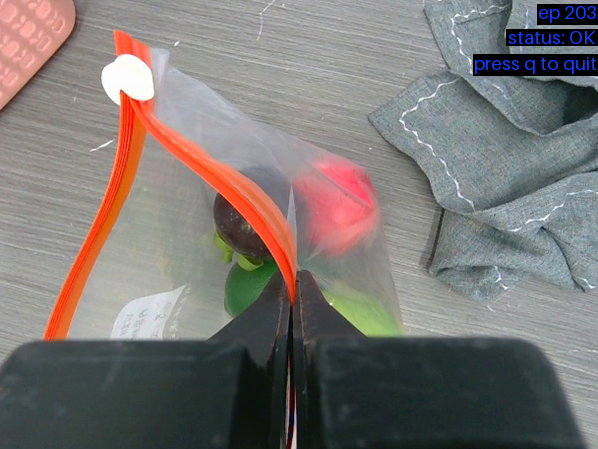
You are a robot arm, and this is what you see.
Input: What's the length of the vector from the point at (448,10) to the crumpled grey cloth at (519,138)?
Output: 147 mm.
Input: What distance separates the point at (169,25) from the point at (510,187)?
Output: 354 mm.
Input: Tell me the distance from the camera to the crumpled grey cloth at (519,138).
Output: 336 mm.
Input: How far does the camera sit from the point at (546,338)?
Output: 345 mm.
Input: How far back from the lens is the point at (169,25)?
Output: 382 mm.
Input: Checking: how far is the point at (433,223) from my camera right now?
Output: 357 mm.
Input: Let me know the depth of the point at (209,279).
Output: 353 mm.
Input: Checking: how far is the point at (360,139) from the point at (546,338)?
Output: 248 mm.
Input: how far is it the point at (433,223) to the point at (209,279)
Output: 212 mm.
